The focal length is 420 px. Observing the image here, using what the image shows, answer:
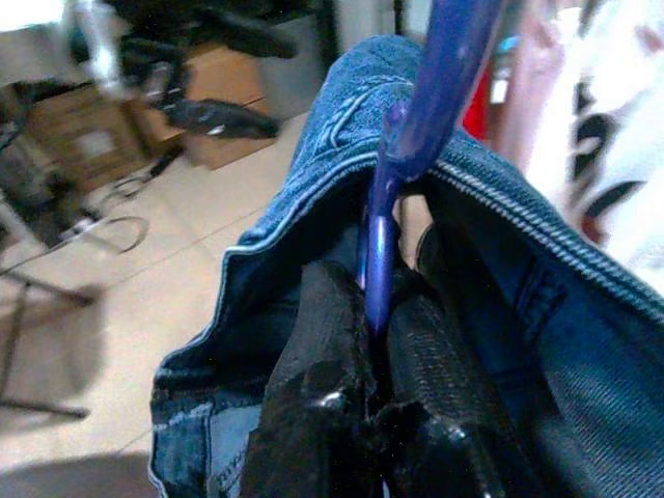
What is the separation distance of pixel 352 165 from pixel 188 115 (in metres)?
0.191

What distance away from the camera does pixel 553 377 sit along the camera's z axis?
98 millimetres

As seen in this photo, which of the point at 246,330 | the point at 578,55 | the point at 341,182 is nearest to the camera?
the point at 341,182

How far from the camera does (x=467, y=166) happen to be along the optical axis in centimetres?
7.6

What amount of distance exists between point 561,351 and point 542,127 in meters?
0.432

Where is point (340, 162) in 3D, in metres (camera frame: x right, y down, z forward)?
(0.002, -0.017, 0.087)

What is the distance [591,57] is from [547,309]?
492 millimetres

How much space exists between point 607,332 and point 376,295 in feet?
0.154

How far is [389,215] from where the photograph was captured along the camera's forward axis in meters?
0.077

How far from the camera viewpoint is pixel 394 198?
0.075m

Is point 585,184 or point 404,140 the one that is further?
point 585,184

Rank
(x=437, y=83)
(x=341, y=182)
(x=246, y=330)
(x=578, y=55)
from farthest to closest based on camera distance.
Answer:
1. (x=578, y=55)
2. (x=246, y=330)
3. (x=341, y=182)
4. (x=437, y=83)

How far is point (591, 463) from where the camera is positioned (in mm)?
91

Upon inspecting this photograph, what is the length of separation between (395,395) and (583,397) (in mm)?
57

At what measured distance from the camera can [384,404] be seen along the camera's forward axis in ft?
0.207

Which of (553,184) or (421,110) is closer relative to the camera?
(421,110)

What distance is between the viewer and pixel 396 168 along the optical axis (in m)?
0.069

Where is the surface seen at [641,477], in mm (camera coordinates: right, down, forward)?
(61, 46, 84)

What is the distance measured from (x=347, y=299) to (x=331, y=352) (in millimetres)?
13

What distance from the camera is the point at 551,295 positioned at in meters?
0.091

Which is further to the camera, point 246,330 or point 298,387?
point 246,330

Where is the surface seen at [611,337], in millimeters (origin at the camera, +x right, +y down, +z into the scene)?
(54, 18, 81)

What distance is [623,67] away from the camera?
44.9cm
